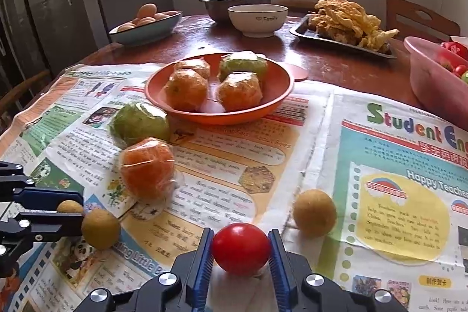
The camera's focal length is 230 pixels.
the white bowl at column 257, row 19 camera distance - 32.9 centimeters
width of the red cherry tomato at column 241, row 249 - 2.8 centimeters
proximity winner the metal bowl at column 238, row 3 vs the red cherry tomato at column 241, row 249 - The red cherry tomato
